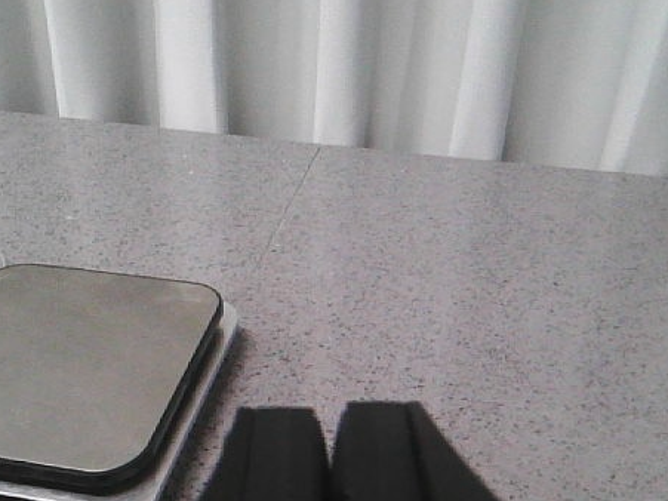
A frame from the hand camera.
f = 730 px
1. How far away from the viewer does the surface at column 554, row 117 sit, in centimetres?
69 centimetres
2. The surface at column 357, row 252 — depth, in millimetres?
523 millimetres
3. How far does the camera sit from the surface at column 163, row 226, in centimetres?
54 centimetres
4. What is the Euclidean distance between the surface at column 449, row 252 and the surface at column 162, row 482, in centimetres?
29 centimetres
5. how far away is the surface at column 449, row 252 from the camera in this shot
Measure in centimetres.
53 centimetres
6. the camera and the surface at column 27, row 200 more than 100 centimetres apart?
nope
